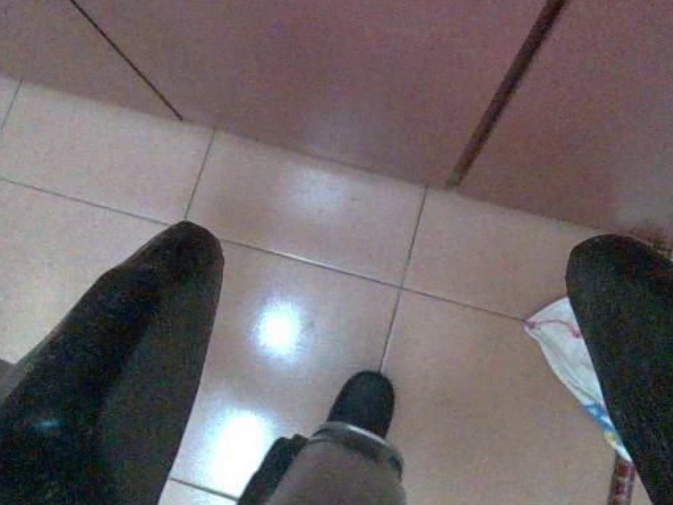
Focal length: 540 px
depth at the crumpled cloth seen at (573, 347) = 59cm
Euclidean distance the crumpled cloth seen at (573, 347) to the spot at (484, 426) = 15cm
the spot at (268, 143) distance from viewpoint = 70cm
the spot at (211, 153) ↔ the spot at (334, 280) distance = 24cm
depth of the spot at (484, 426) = 65cm
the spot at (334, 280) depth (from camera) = 68cm
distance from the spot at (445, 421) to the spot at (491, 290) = 17cm
